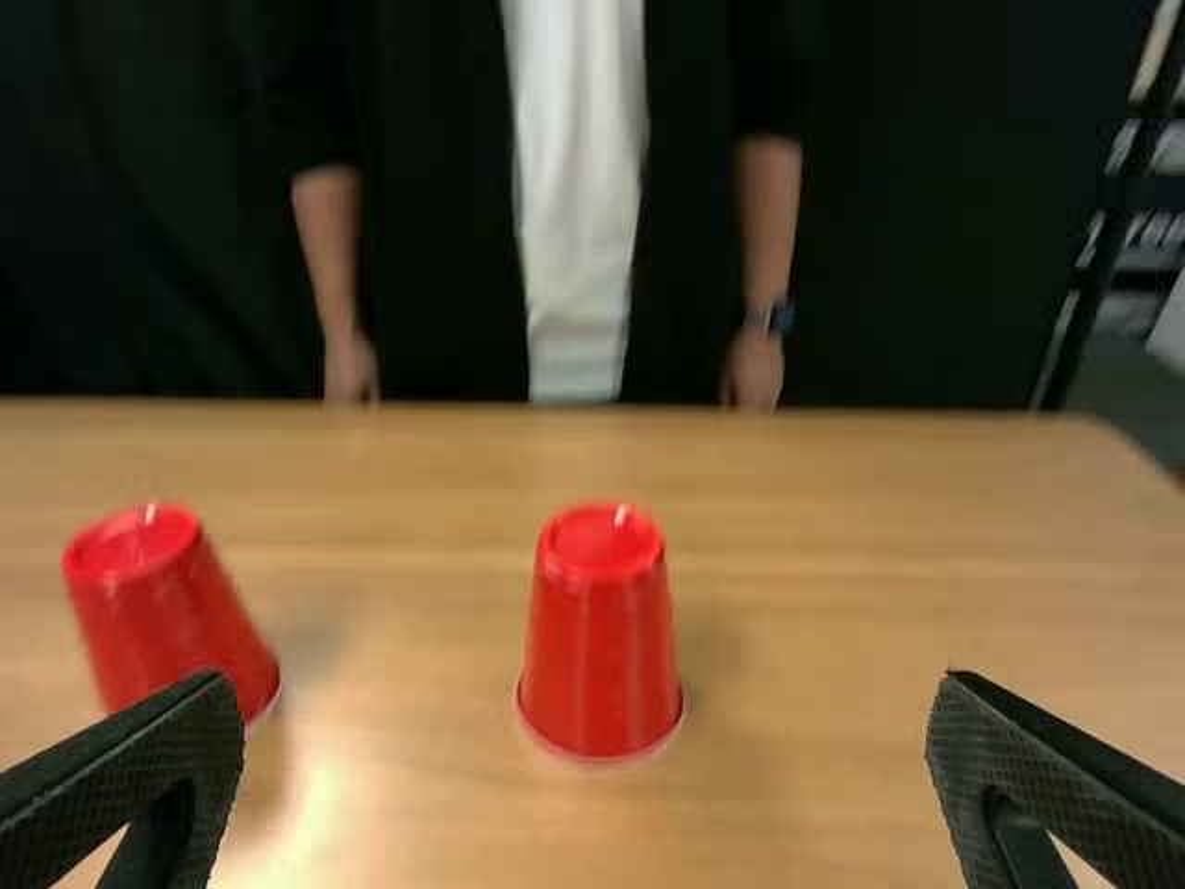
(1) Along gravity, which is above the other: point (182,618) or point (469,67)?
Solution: Point (469,67).
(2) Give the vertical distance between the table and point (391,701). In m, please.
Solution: 0.00 m.
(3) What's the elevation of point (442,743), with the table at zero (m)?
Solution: 0.00 m.
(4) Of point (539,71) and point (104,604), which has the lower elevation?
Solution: Point (104,604).
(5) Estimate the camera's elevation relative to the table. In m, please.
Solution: 0.33 m.
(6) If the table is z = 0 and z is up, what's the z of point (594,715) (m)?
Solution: 0.03 m.
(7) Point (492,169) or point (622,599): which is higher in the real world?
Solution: Point (492,169).
